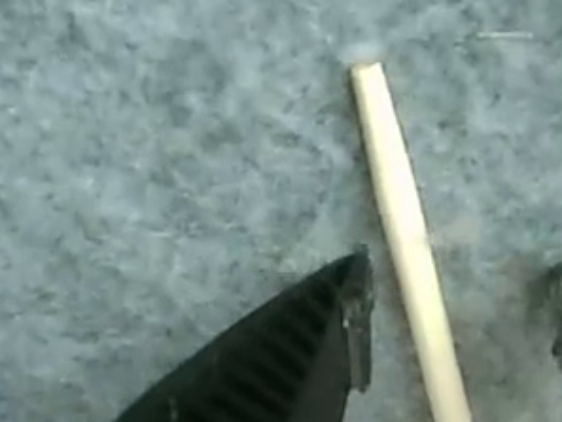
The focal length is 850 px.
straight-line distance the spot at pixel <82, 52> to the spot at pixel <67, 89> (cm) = 0.6
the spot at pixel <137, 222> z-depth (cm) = 12.0
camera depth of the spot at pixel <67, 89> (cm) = 11.2
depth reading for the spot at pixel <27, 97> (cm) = 11.4
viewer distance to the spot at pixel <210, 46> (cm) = 10.7
